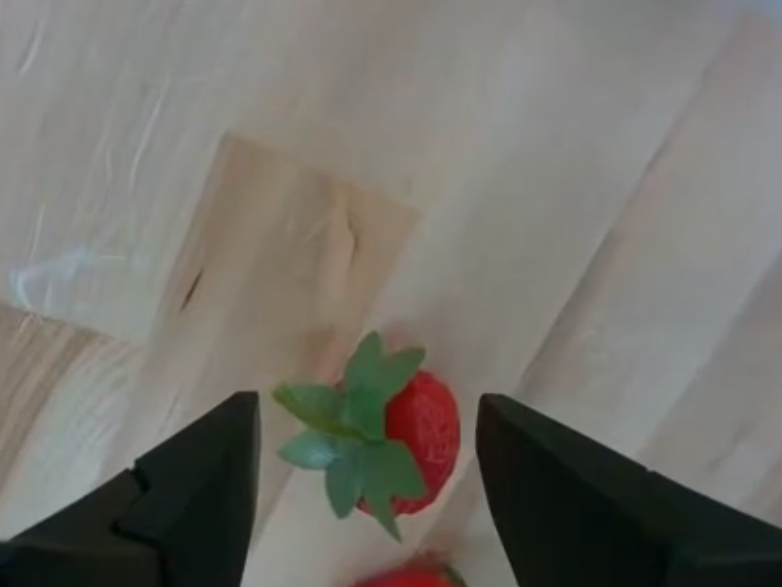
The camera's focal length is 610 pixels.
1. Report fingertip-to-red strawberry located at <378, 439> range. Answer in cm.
1.1 cm
